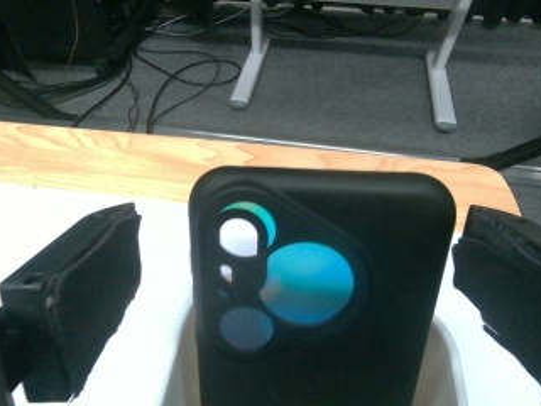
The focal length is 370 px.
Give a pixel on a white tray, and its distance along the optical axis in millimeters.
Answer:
[443,362], 131 millimeters

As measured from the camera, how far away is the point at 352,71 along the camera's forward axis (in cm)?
155.0

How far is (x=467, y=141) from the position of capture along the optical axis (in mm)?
1302

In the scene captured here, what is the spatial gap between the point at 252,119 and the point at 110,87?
617 mm

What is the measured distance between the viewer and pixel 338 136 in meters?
1.308

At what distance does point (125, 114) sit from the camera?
4.494 ft

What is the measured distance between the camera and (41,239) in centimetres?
26.5

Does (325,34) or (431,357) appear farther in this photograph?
(325,34)

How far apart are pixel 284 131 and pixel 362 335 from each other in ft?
4.153

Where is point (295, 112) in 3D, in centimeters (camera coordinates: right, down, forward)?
(9.1, -34.0, 138.3)

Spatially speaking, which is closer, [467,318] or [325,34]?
[467,318]

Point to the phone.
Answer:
(320, 286)

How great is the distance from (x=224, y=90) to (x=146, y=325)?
4.416 ft

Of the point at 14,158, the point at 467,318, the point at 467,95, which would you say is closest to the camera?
the point at 467,318

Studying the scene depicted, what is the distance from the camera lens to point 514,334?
0.246ft

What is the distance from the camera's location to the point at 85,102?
4.622 ft

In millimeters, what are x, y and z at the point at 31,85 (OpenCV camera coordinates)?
(-896, -440, 1339)

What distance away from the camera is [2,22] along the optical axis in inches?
45.02

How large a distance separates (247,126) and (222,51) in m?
0.519
